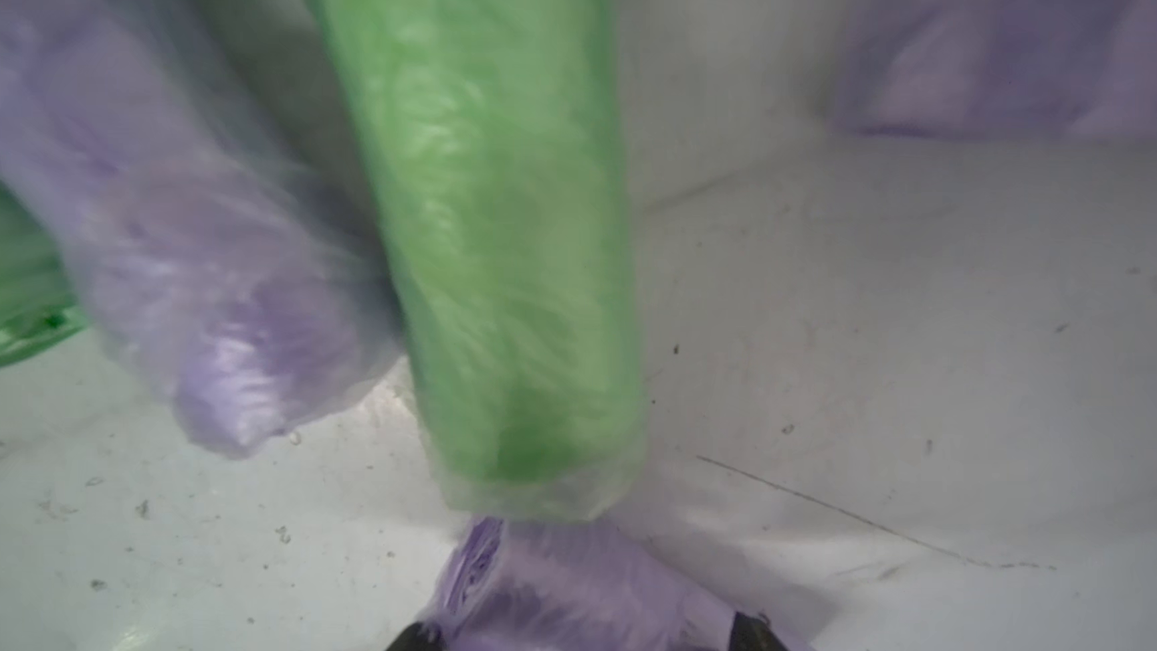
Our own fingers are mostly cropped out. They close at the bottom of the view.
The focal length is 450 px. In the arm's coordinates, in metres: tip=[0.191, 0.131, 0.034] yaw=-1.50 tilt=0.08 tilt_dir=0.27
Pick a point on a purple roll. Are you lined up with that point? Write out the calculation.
Purple roll: pixel (557, 609)
Spot straight below the gripper: (587, 646)
Error right in the image ≈ -0.006 m
Error up in the image ≈ 0.008 m
Image right, in the arm's axes = (cos(yaw), sin(yaw)) = (cos(-1.50), sin(-1.50)) = (0.071, -0.997)
Image up, in the arm's axes = (-sin(yaw), cos(yaw)) = (0.997, 0.071)
Move = error right × image right + error up × image up = -0.006 × (0.071, -0.997) + 0.008 × (0.997, 0.071) = (0.008, 0.007) m
Goal = tip + move = (0.191, 0.131) + (0.008, 0.007) = (0.199, 0.138) m
Length of the move = √(0.008² + 0.007²) = 0.011 m
Lined up (within 0.02 m)? 0.011 < 0.02, so yes
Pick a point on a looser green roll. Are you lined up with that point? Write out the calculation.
Looser green roll: pixel (477, 73)
Spot straight below the gripper: (587, 646)
Error right in the image ≈ -0.012 m
Error up in the image ≈ 0.094 m
Image right, in the arm's axes = (cos(yaw), sin(yaw)) = (cos(-1.50), sin(-1.50)) = (0.071, -0.997)
Image up, in the arm's axes = (-sin(yaw), cos(yaw)) = (0.997, 0.071)
Move = error right × image right + error up × image up = -0.012 × (0.071, -0.997) + 0.094 × (0.997, 0.071) = (0.093, 0.019) m
Goal = tip + move = (0.191, 0.131) + (0.093, 0.019) = (0.284, 0.150) m
Length of the move = √(0.093² + 0.019²) = 0.095 m
Lined up (within 0.02 m)? 0.095 ≥ 0.02, so no
